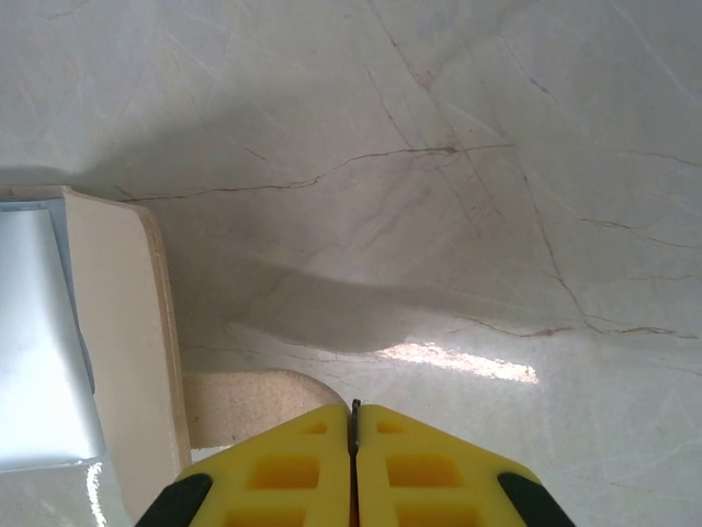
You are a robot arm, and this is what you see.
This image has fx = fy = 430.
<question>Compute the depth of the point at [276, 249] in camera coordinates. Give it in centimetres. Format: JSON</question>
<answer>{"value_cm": 12.6}</answer>
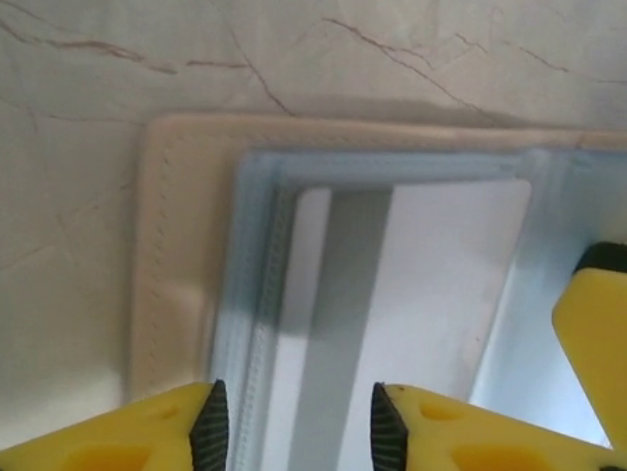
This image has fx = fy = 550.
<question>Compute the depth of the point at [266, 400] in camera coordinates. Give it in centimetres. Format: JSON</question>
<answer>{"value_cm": 11.4}</answer>
